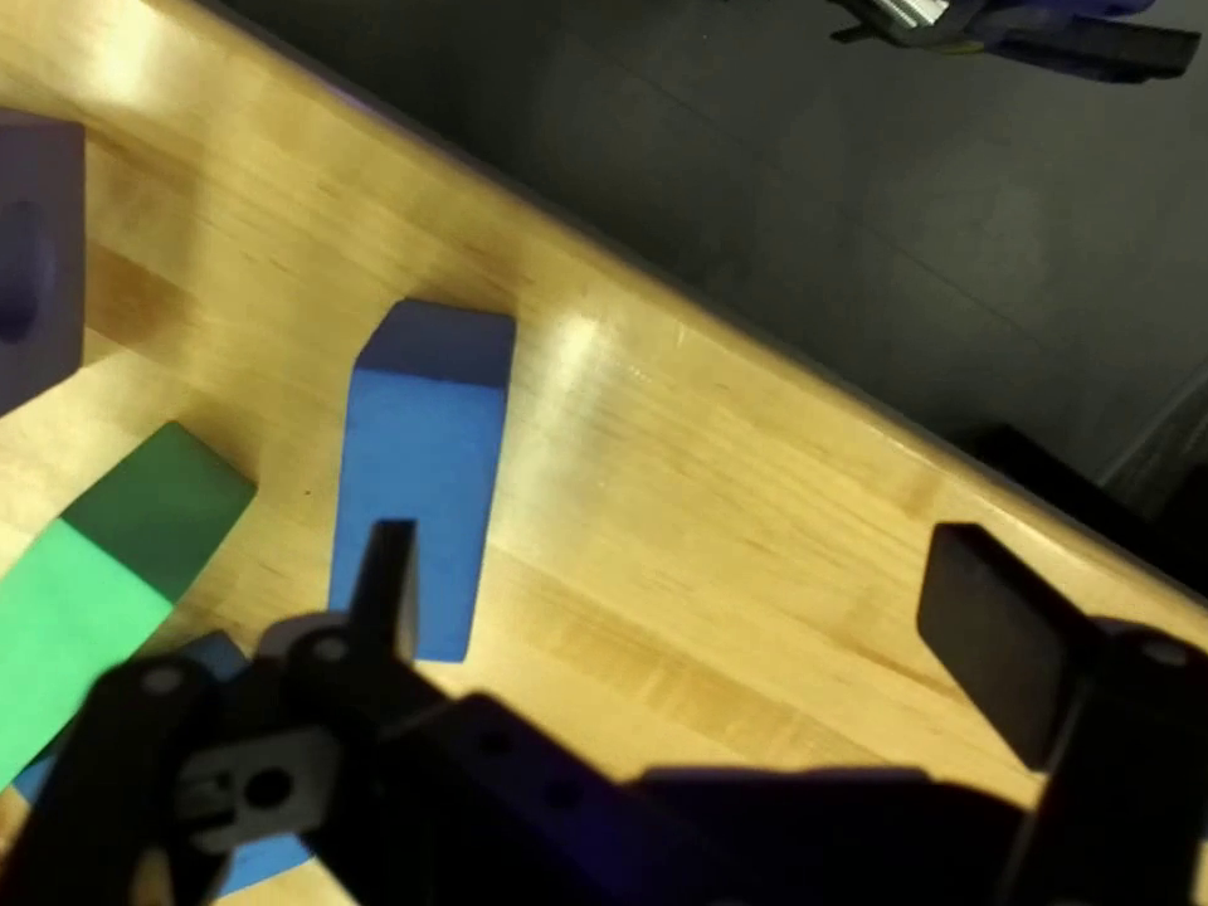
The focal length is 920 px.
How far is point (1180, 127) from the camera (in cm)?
118.8
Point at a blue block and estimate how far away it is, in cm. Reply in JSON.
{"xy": [425, 417], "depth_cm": 21.0}
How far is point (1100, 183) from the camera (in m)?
1.216
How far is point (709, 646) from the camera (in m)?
0.315
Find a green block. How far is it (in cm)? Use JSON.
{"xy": [101, 576], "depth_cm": 23.0}
